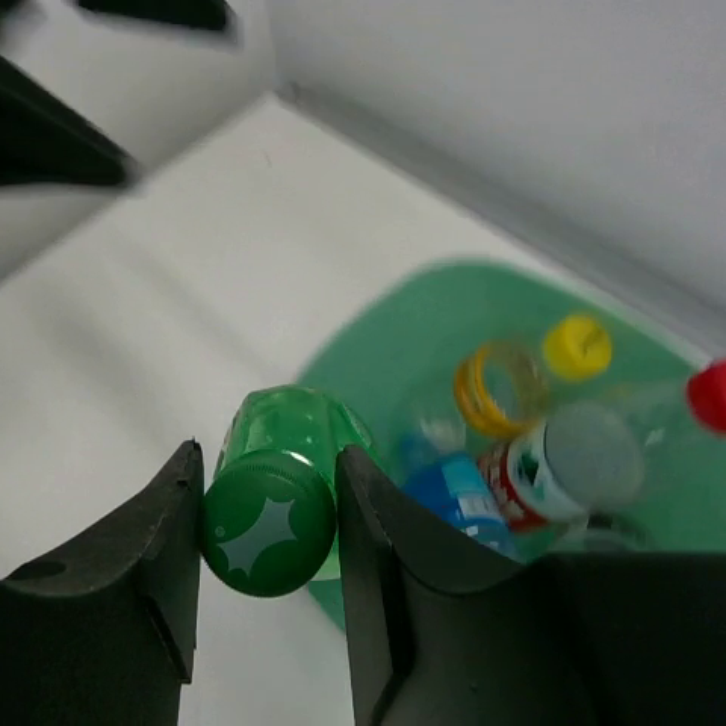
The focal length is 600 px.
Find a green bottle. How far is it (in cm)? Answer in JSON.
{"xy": [269, 498], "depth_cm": 13.6}
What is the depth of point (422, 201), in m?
0.683
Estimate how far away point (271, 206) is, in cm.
72.5
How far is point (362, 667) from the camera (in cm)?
10.2
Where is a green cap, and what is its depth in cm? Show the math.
Pixel: (266, 536)
Edge pixels: (267, 451), (267, 596)
Size in the image = 596 - 451 = 145 px
Actual size: about 3.3 cm
Depth = focal length * actual size / size in the image = 600 * 3.3 / 145 = 13.7 cm
